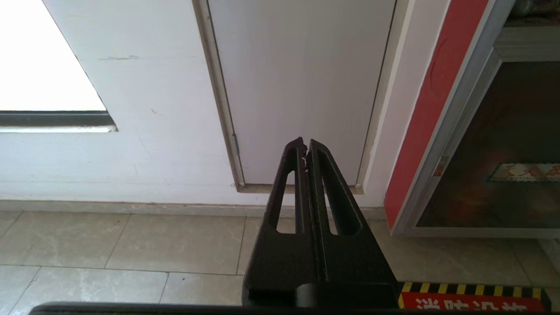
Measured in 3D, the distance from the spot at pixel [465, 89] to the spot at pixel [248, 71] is 24 in.
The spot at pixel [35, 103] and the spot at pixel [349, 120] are 48 in apart.
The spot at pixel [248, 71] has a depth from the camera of 36 in.
